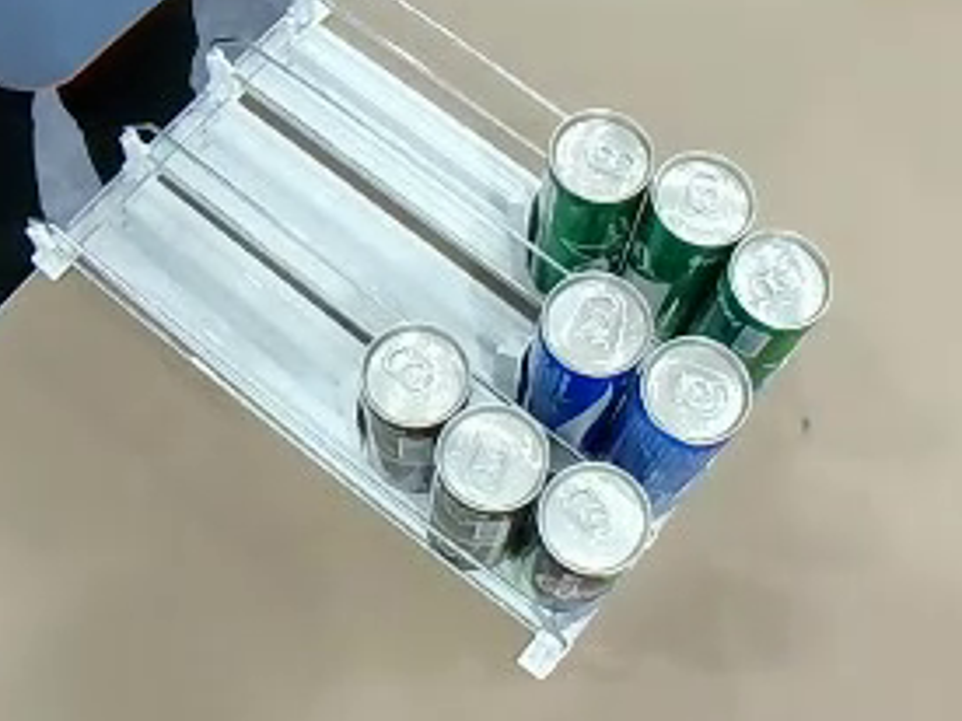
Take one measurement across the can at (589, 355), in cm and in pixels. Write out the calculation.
True size ≈ 4.7 cm
Opposite edges: (540, 322), (627, 381)
Size in the image = √((627 − 540)² + (381 − 322)²) = 105 px
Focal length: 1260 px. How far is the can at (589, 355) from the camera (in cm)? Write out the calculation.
Depth = focal length × true size ÷ size in the image = 1260 × 4.7 ÷ 105 = 56.4 cm
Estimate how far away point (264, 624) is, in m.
0.66
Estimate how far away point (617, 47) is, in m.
0.78
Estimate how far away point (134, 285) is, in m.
0.70
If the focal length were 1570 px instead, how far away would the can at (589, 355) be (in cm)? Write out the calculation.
Depth = focal length × true size ÷ size in the image = 1570 × 4.7 ÷ 105 = 70.3 cm
